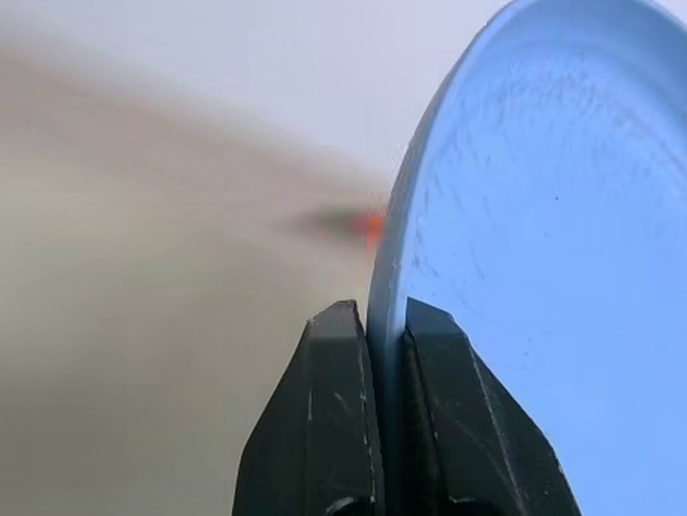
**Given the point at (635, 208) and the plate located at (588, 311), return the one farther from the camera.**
The point at (635, 208).

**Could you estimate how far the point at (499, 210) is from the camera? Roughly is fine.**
0.13 m.

